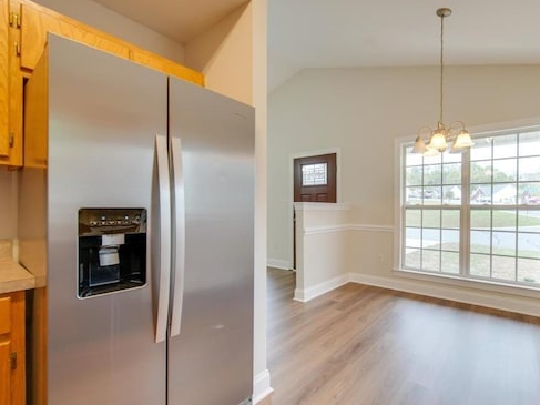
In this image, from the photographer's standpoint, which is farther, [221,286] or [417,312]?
[417,312]

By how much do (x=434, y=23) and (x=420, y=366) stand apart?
2.94m

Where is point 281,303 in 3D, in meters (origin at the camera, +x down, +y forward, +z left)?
(1.26, 3.75, -0.16)

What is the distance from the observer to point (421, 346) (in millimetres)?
2483

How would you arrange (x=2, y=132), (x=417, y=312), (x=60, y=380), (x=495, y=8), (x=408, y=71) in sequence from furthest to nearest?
(x=408, y=71) → (x=417, y=312) → (x=495, y=8) → (x=2, y=132) → (x=60, y=380)

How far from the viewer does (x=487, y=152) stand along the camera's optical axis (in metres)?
3.48

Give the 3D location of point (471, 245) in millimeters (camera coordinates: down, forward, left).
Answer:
(551, 3591, -2571)

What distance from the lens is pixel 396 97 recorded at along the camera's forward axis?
4198 millimetres

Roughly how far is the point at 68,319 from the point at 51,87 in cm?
81

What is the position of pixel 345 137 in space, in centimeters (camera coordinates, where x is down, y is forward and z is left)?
(-105, 482, -124)

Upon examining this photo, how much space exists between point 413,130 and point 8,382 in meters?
4.41

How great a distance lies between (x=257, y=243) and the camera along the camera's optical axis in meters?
1.92

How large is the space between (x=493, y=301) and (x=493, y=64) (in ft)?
9.17

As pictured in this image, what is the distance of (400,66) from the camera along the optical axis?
410 centimetres

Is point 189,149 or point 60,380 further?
point 189,149

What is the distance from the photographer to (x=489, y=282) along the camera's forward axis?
339cm

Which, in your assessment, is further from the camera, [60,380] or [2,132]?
[2,132]

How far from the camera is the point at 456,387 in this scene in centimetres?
191

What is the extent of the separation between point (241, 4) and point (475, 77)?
10.3 ft

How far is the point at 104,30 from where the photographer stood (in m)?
2.04

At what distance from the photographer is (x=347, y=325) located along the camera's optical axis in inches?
118

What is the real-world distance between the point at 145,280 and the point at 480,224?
12.6 feet

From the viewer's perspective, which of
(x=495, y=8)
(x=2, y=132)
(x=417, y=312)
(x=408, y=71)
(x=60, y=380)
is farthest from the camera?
(x=408, y=71)
